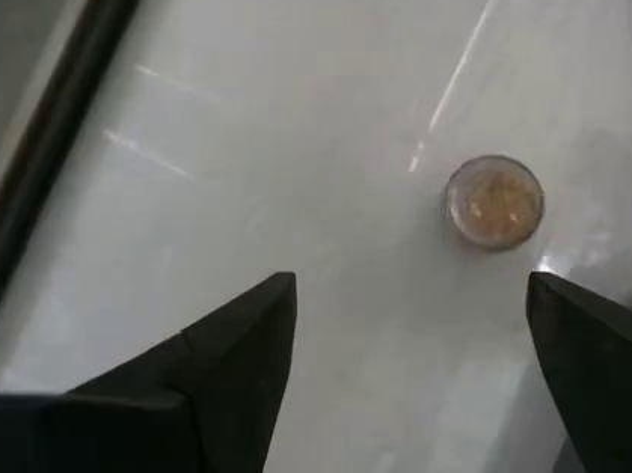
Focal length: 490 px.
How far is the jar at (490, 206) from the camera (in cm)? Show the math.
Physical span ≈ 3.6 cm
Opposite edges: (462, 235), (528, 169)
Span in pixels = √((528 − 462)² + (235 − 169)²) = 93 px
Depth = focal length × physical span / span in pixels = 490 × 3.6 / 93 = 19.0 cm
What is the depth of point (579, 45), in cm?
24.0
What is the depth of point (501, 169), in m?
0.19
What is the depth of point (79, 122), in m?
0.27
